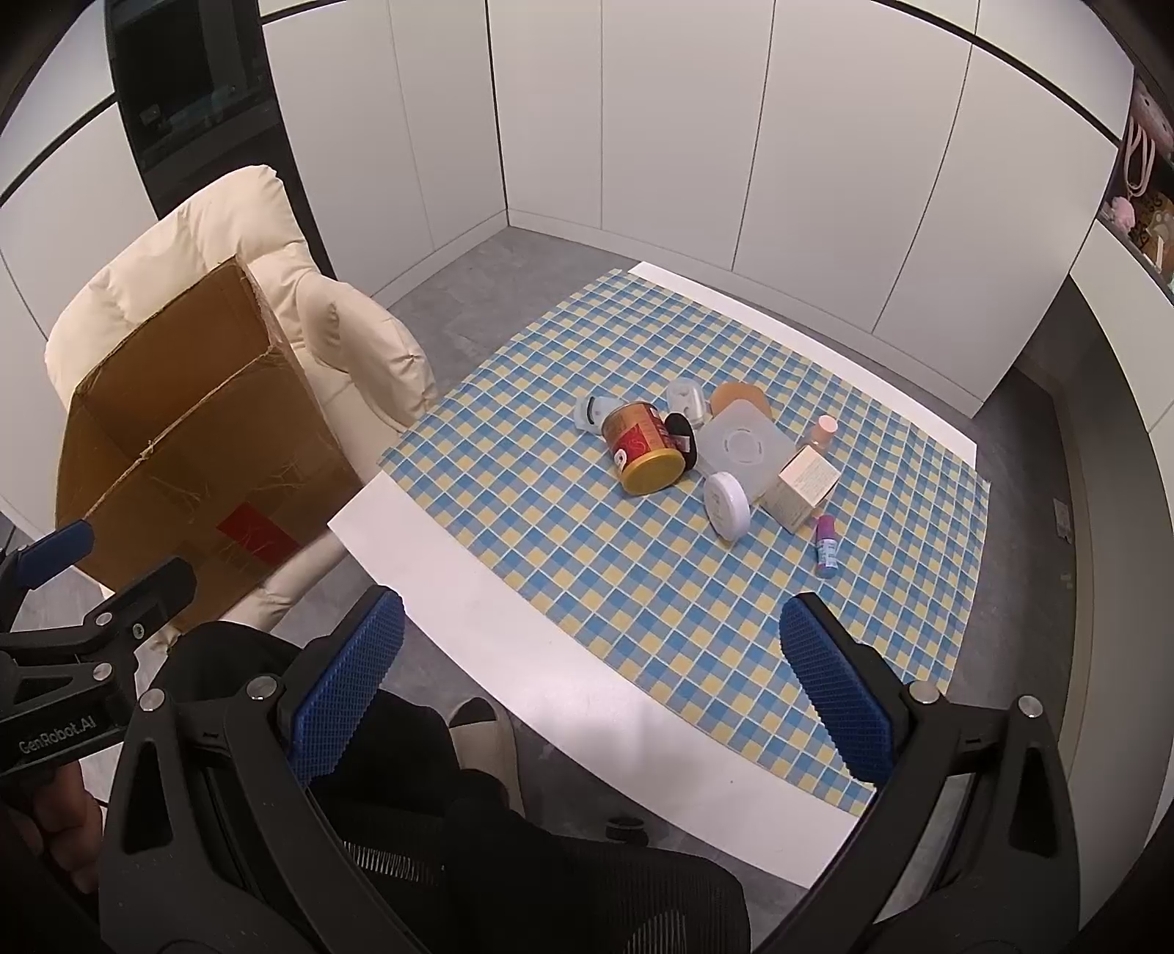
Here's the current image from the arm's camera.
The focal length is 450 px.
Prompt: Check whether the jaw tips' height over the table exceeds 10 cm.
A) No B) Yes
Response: B)

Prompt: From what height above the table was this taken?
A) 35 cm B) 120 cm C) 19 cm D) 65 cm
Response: A)

